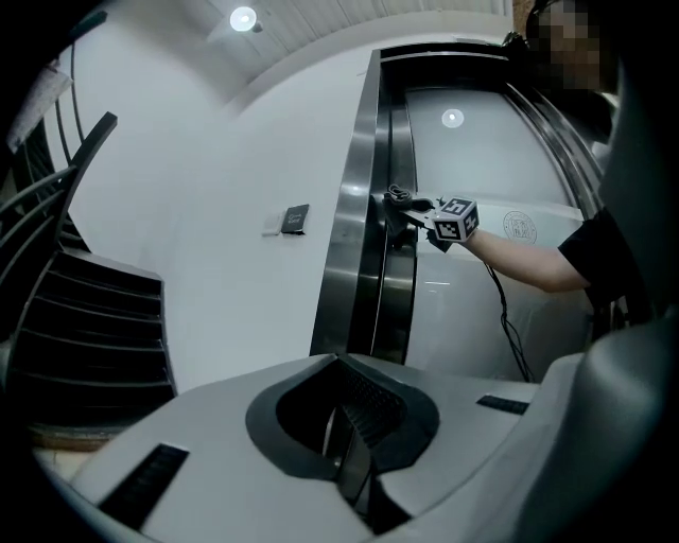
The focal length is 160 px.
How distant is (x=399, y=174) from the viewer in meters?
0.54

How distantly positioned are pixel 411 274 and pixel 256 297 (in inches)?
18.48

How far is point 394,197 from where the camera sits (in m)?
0.37

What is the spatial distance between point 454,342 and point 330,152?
2.303 feet

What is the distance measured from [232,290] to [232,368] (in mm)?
274

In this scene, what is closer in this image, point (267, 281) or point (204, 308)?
point (267, 281)

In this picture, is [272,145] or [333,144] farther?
[272,145]

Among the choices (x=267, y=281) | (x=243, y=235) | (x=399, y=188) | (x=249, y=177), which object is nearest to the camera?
(x=399, y=188)

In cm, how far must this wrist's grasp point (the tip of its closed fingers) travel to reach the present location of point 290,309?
31.1

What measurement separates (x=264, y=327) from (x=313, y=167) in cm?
53.5

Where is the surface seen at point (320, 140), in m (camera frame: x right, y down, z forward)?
(-0.068, -0.496, 0.534)

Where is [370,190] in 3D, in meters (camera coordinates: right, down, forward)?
(0.073, -0.172, 0.338)

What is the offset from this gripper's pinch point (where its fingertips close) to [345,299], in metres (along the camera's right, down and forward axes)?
(0.005, 0.009, 0.187)

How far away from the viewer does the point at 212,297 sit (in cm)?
57.9

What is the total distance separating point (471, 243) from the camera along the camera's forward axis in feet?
0.98

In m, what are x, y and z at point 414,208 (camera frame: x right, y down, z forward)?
(0.202, -0.155, 0.391)

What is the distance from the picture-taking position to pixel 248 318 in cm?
44.7

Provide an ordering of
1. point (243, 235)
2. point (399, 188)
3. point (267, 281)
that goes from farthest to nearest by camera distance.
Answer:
point (243, 235)
point (267, 281)
point (399, 188)

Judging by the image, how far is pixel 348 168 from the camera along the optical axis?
379mm

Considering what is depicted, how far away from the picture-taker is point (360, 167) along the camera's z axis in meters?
0.36

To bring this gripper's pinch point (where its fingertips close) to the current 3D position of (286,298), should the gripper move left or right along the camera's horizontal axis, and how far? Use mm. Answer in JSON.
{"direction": "left", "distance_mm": 141}

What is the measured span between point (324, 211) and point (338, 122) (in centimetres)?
45.5

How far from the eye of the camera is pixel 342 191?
367mm

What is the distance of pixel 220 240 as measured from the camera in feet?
2.18

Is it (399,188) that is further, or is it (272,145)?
(272,145)

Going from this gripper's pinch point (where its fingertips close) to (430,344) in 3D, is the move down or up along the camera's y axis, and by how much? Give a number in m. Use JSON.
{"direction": "down", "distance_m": 0.159}

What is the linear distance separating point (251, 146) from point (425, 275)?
125.3 centimetres
